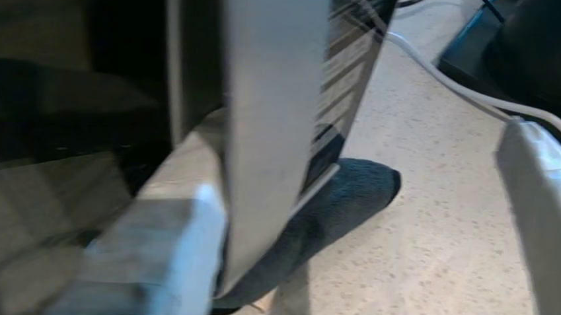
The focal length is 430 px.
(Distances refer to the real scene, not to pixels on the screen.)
Q: How far off is the spot at pixel (448, 269) from the spot at pixel (350, 239)?
A: 7.0cm.
Q: How far off is the spot at pixel (349, 63) from the spot at pixel (323, 279)?
A: 14.8cm.
Q: How far off is the spot at pixel (508, 264) from the spot at pixel (538, 42)?
A: 21.1cm.
Q: camera to the spot at pixel (323, 279) distance pls
A: 27.1cm.
Q: Is the camera more than 10cm away from the spot at pixel (349, 63)? Reply YES or NO.
A: YES.
Q: the depth at the spot at pixel (448, 269)?
A: 28.1cm.
